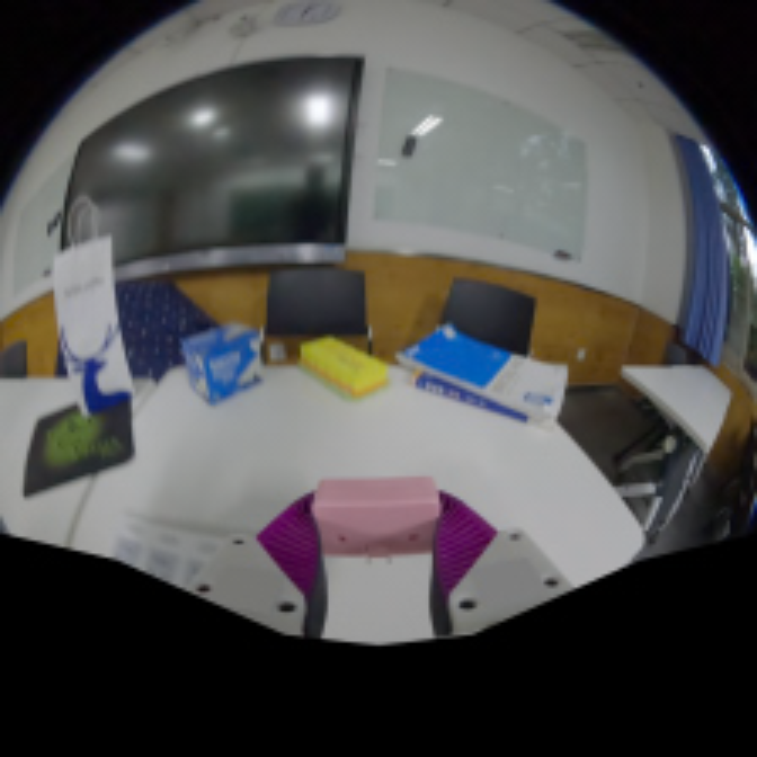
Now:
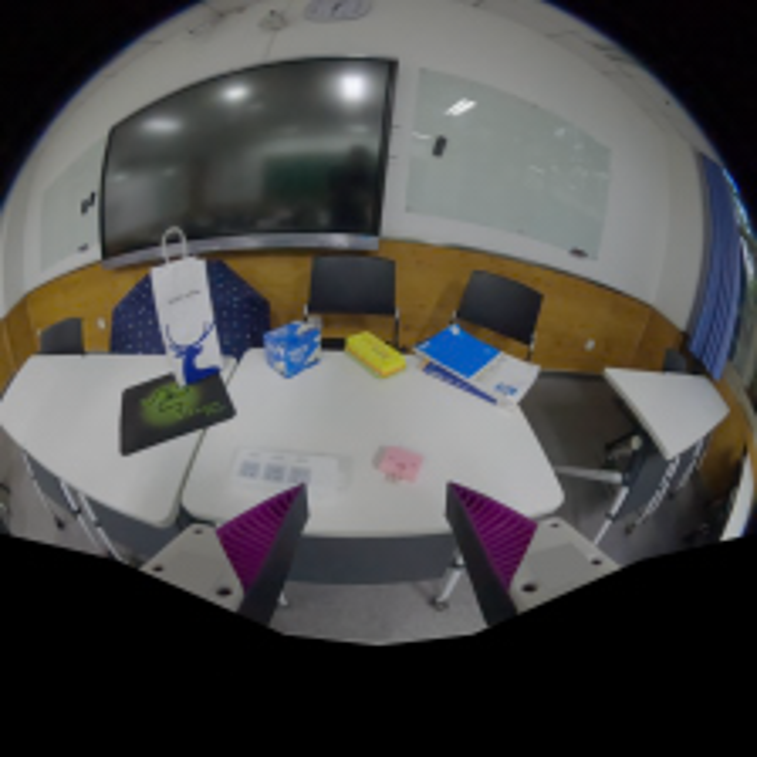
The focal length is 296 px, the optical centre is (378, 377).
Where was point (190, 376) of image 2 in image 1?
[93, 402]
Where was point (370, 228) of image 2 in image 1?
[334, 236]
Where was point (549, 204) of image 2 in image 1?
[528, 204]
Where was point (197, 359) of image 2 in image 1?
[100, 378]
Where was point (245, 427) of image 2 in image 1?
[142, 477]
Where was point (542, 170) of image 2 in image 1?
[519, 168]
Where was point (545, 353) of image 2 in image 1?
hidden
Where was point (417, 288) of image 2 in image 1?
[391, 306]
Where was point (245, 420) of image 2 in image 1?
[145, 466]
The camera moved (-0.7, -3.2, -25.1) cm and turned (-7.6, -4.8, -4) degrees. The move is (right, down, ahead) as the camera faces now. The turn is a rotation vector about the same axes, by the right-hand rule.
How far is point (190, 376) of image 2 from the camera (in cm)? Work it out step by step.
Match in image 1: (93, 402)
Lens distortion: too large to triangulate
Estimated depth ≈ 60.3 cm
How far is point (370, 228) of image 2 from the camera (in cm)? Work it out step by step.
Match in image 1: (334, 236)
Lens distortion: too large to triangulate
Estimated depth ≈ 138.8 cm
